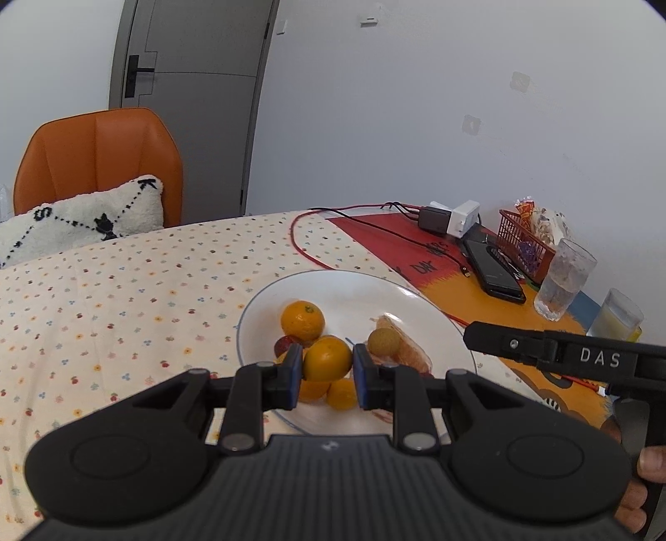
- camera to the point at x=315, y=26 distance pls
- 1.094 meters
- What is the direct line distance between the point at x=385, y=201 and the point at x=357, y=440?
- 1.057 meters
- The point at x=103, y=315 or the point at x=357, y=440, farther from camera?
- the point at x=103, y=315
